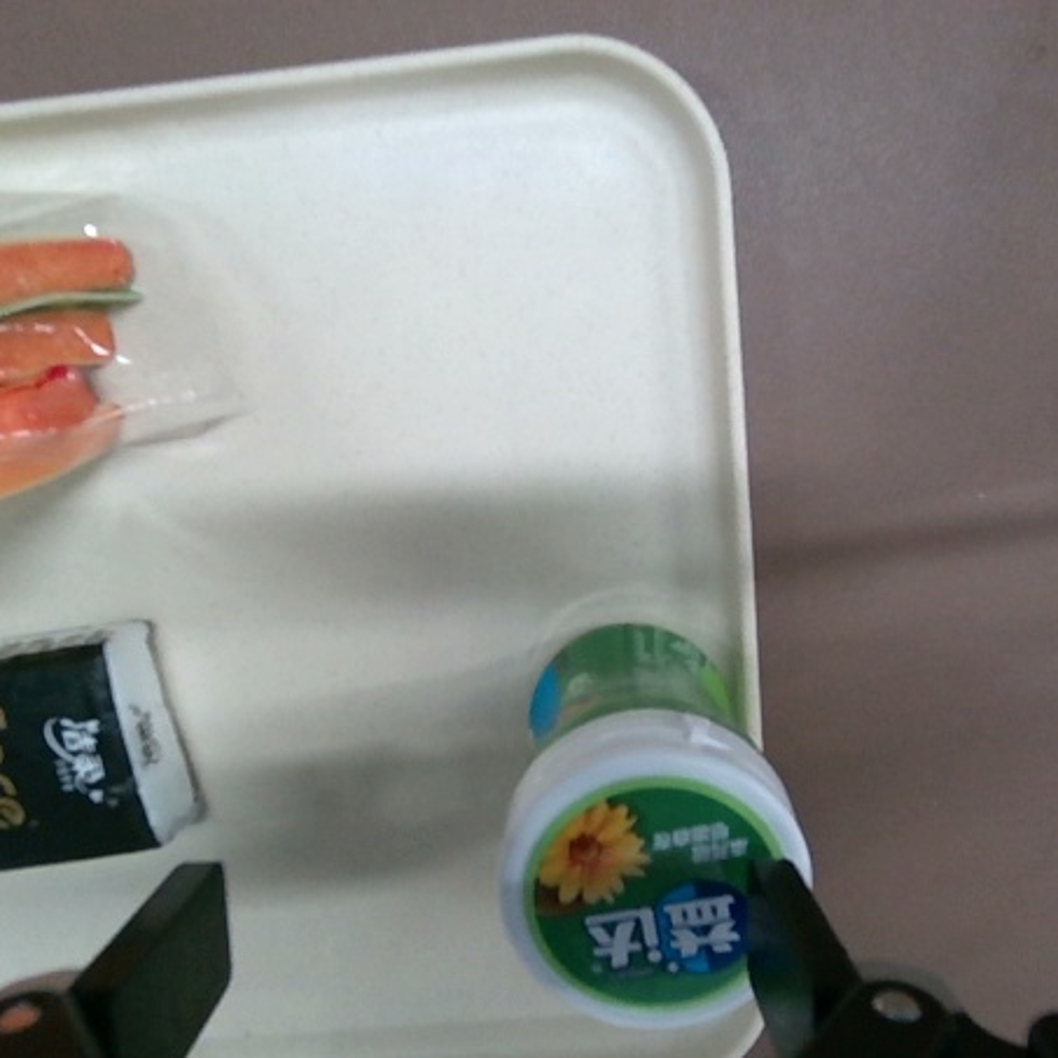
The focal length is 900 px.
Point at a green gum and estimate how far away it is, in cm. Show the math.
Pixel: (650, 874)
Edge pixels: (512, 799), (811, 862)
Size in pixels = √((811 − 512)² + (862 − 799)²) = 306 px
Actual size ≈ 5.2 cm
Depth = focal length × actual size / size in pixels = 900 × 5.2 / 306 = 15.3 cm
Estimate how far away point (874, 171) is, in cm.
20.5
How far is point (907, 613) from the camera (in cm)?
22.8
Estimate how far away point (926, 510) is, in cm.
22.2
